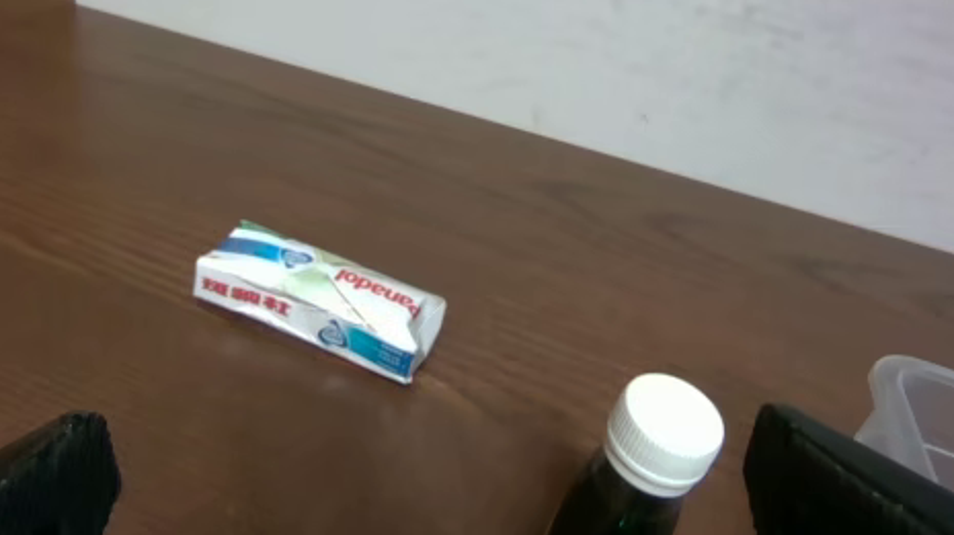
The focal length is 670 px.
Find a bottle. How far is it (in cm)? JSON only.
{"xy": [612, 523], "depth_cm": 19.3}
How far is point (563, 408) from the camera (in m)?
0.33
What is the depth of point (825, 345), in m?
0.42
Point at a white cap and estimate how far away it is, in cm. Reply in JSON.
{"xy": [667, 427], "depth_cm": 18.3}
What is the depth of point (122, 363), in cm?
31.0
